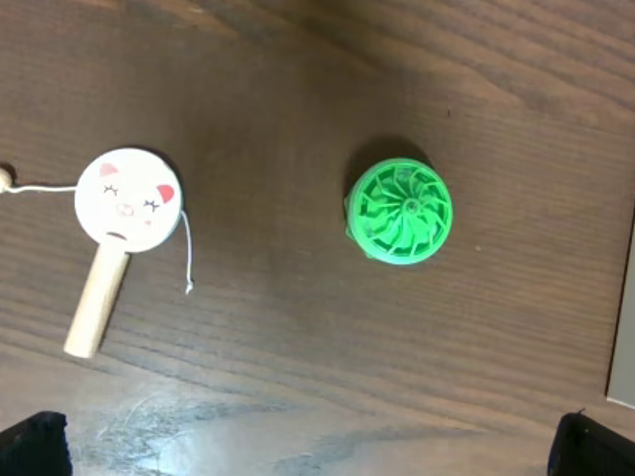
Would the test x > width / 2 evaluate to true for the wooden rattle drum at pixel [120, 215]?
No.
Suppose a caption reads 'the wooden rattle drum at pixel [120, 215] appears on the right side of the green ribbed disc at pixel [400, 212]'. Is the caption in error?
Yes.
